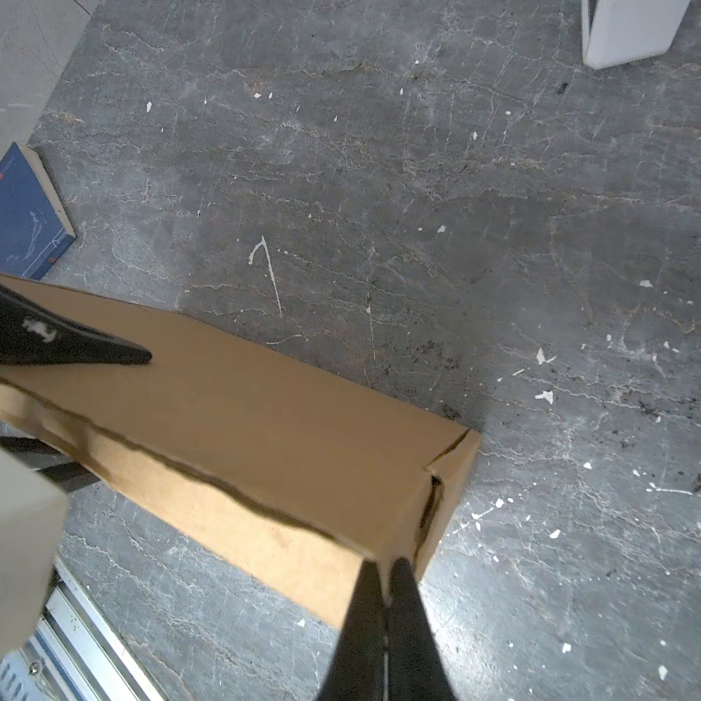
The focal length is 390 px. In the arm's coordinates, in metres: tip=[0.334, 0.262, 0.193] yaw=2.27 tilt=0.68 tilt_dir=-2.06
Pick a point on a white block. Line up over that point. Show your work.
White block: at (629, 30)
Going straight down, the gripper lands at: (416, 531)
Error right in the picture ≈ 0.112 m
Error up in the picture ≈ 0.245 m
Picture right, in the arm's axes = (cos(yaw), sin(yaw)) = (cos(2.27), sin(2.27)) = (-0.644, 0.765)
Picture up, in the arm's axes = (-sin(yaw), cos(yaw)) = (-0.765, -0.644)
Move = error right × picture right + error up × picture up = 0.112 × (-0.644, 0.765) + 0.245 × (-0.765, -0.644) = (-0.260, -0.072) m
Goal = tip + move = (0.334, 0.262) + (-0.260, -0.072) = (0.074, 0.190) m
Distance to move = √((-0.260)² + (-0.072)²) = 0.270 m
Lined up before the move (within 0.02 m)? 0.270 ≥ 0.02, so no
